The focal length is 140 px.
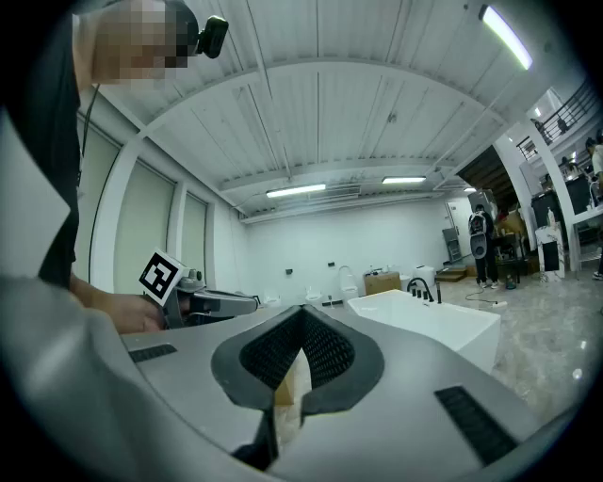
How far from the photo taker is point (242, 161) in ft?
7.227

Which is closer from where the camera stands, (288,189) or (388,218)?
(288,189)

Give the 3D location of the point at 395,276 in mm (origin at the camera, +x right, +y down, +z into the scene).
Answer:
(2064, 863, 2817)

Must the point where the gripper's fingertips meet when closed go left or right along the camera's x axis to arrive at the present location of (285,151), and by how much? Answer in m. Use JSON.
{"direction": "left", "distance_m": 0.241}

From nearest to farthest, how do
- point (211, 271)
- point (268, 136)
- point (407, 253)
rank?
1. point (268, 136)
2. point (211, 271)
3. point (407, 253)

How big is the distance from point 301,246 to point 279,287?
1307 millimetres

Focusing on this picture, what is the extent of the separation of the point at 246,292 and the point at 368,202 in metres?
4.048

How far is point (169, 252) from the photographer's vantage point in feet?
5.393

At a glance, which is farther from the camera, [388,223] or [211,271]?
[388,223]

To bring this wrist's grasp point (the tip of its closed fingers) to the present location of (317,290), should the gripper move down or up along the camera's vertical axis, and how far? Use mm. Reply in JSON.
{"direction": "down", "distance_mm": 1233}

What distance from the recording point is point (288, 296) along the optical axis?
12.290ft

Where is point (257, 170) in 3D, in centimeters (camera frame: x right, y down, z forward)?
(-85.4, -127.6, 253.1)

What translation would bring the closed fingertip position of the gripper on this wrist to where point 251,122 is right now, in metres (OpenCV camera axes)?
(-0.662, -1.552, 1.412)

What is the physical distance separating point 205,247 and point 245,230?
1.628 meters

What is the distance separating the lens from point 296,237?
409.0 centimetres

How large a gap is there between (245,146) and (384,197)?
359.6cm

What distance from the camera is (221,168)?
225.4 centimetres

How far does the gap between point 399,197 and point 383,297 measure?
315.1 centimetres

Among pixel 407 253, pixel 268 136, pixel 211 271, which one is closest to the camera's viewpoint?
pixel 268 136

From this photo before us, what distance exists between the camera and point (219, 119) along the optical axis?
133.1cm

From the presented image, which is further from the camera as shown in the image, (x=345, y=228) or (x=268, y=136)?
(x=345, y=228)

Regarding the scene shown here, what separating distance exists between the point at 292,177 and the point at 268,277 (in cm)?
273.0

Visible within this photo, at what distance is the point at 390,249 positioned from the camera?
12.383 feet

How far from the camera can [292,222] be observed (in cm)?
419.4

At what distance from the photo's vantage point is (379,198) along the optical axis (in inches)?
141.70

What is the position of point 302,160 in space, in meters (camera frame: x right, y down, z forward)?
(0.008, -1.411, 2.437)

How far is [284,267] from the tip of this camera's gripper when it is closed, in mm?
3942
